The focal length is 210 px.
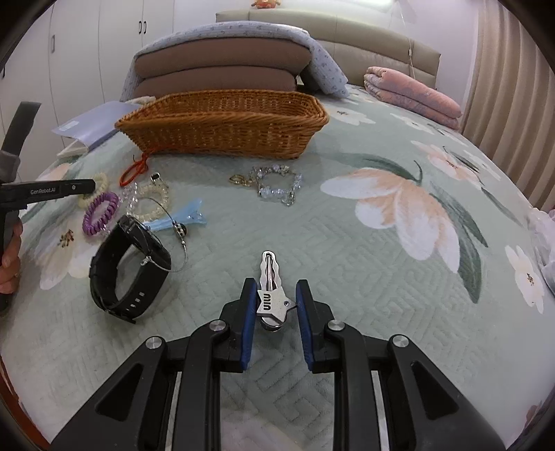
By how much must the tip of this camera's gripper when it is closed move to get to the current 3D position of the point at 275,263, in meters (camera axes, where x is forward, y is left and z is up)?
(0.016, 0.002, 0.014)

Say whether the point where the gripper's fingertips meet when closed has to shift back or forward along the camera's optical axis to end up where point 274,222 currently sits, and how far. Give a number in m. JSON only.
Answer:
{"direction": "forward", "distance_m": 0.051}

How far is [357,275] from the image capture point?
0.147 metres

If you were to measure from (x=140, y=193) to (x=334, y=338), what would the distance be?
0.230 meters

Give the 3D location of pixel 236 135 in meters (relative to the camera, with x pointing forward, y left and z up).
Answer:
(0.226, 0.047, 0.111)

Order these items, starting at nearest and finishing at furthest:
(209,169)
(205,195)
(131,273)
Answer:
(131,273) → (205,195) → (209,169)

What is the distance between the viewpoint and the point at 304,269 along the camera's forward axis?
0.149 meters

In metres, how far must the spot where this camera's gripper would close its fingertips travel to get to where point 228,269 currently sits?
0.039

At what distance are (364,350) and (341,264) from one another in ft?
0.311

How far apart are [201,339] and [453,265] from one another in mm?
222

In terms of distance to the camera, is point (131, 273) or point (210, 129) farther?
point (210, 129)

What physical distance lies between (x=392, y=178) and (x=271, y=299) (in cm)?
23.9

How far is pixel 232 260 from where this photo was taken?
5.88 inches

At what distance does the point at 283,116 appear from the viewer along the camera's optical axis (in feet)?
0.657

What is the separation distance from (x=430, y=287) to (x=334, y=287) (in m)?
0.088

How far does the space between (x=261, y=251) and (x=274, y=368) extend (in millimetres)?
84

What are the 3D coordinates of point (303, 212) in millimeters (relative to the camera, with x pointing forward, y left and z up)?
(191, -24, 17)

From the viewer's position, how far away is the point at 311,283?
140 millimetres

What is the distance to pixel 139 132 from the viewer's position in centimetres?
21.5

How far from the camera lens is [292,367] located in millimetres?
101

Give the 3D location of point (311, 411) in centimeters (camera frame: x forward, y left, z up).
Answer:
(8.2, -1.8, -9.6)

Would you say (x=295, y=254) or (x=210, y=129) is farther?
(x=210, y=129)

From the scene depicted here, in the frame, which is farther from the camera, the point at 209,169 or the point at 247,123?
the point at 209,169

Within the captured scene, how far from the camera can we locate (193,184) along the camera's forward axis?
213mm

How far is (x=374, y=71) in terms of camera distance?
3.289 feet

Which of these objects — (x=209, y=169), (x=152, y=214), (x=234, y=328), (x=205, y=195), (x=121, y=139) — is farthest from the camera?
(x=121, y=139)

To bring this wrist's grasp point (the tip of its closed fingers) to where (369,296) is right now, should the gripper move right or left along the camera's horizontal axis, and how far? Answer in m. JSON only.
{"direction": "right", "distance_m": 0.064}
